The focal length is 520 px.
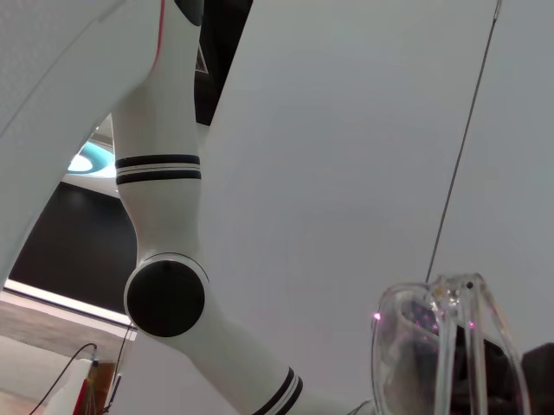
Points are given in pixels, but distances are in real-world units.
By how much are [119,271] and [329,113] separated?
3.37 meters

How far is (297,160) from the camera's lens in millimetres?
768

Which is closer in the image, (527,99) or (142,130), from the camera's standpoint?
(142,130)

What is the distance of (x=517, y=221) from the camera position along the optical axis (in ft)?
2.47

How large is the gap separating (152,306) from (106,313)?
3589mm

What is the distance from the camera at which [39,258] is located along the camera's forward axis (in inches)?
152.68

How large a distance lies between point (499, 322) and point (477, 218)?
0.15 m

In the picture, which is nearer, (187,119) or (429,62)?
(187,119)

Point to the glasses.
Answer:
(441, 346)

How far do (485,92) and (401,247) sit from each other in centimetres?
26.9

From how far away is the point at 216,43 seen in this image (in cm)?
357.7

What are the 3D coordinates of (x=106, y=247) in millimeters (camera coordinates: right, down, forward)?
(-1304, 286, 3888)

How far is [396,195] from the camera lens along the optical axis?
75.9 cm

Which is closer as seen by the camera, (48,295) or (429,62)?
(429,62)

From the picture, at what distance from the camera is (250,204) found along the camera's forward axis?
2.479ft

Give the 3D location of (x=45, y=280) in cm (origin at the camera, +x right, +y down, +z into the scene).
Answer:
(-172.5, 52.1, 384.7)

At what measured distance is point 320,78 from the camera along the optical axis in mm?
792

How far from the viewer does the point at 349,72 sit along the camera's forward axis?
794 millimetres
